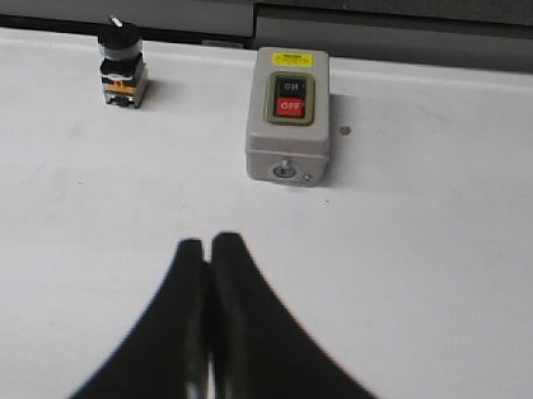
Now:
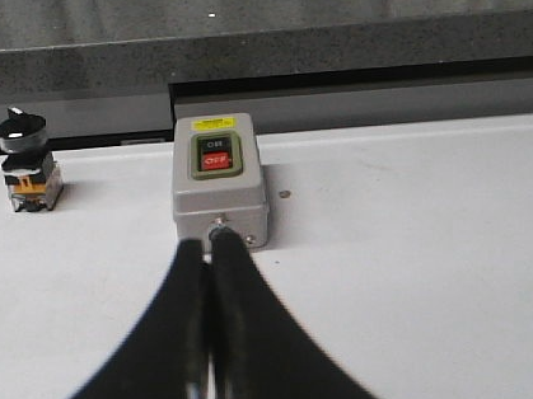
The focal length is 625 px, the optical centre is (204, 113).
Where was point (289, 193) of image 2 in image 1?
[349, 130]
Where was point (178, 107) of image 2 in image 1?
[261, 19]
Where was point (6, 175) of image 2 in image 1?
[103, 77]
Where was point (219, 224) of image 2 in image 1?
[284, 165]
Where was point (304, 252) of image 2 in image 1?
[352, 195]
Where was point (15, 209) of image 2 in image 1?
[107, 101]
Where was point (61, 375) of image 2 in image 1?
[143, 270]
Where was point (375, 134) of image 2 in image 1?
[443, 76]
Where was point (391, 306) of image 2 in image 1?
[416, 262]
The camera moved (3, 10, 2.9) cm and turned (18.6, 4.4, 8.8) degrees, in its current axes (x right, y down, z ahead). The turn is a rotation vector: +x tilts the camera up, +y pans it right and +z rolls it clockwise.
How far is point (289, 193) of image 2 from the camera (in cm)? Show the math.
Same point in image 1: (349, 130)
Lens distortion: small
With the camera's turn undone = (349, 130) rotated by (-18.6, -4.4, -8.8) degrees = (323, 319)
Parallax in y = 319 − 193 = 126 px
Pixels from centre = 319 − 113 = 206 px
Depth = (focal length × move down − pixels from centre × move ahead) / parallax = (625 × 10 − 206 × 2.9) / 126 = (6250 − 597.4) / 126 = 5652.6 / 126 = 44.9 cm
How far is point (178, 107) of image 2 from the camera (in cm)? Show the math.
Same point in image 1: (261, 19)
Lens distortion: small
With the camera's turn undone = (261, 19) rotated by (-18.6, -4.4, -8.8) degrees = (213, 219)
Parallax in y = 219 − 107 = 112 px
Pixels from centre = 219 − 113 = 106 px
Depth = (focal length × move down − pixels from centre × move ahead) / parallax = (625 × 10 − 106 × 2.9) / 112 = (6250 − 307.4) / 112 = 5942.6 / 112 = 53.1 cm
